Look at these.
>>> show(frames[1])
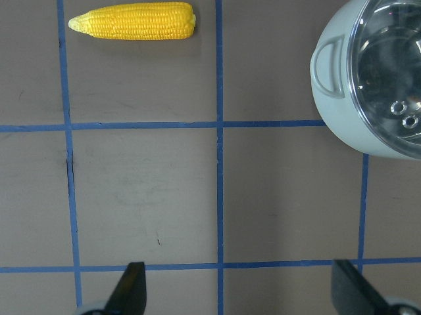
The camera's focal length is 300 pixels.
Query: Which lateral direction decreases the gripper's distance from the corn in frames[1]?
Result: left
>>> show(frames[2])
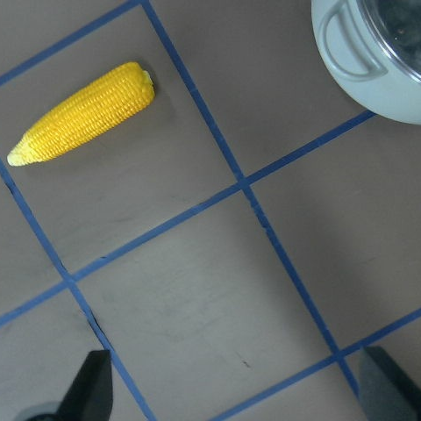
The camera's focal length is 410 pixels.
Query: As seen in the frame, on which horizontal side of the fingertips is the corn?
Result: left
